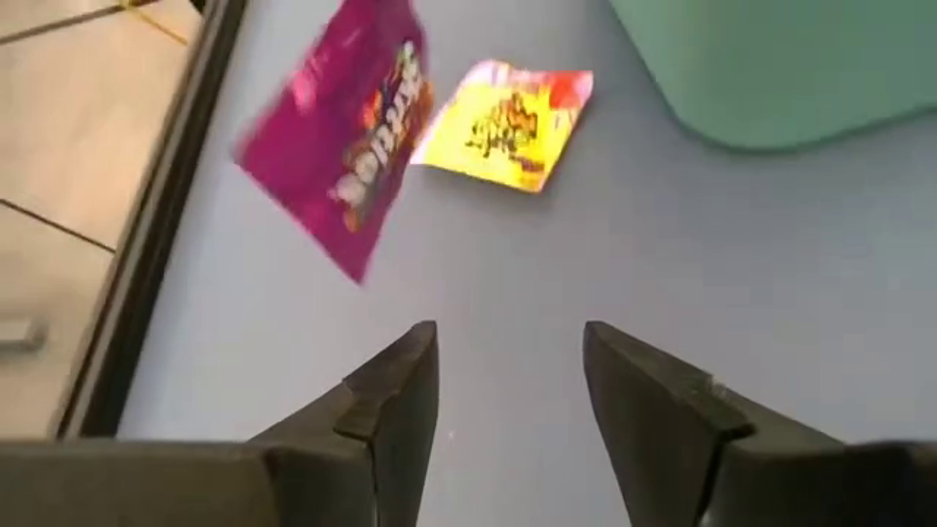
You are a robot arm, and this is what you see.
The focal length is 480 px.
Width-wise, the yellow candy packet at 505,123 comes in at 3.0 inches.
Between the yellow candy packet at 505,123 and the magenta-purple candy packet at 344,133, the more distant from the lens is the yellow candy packet.
